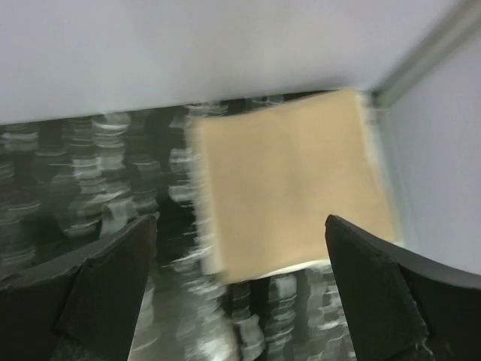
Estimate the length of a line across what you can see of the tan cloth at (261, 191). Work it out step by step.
Actual size ≈ 23.8 cm
Endpoints: (202, 203), (372, 169)
Size in pixels = sqrt((372 - 202)^2 + (203 - 169)^2) = 173 px
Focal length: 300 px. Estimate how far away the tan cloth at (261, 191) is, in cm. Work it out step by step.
Distance from the camera = focal length * actual size / size in pixels = 300 * 23.8 / 173 = 41.3 cm
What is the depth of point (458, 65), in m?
0.32
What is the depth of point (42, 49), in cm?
29.1
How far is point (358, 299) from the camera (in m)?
0.11
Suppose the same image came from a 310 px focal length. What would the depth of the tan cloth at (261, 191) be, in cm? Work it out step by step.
Distance from the camera = focal length * actual size / size in pixels = 310 * 23.8 / 173 = 42.6 cm
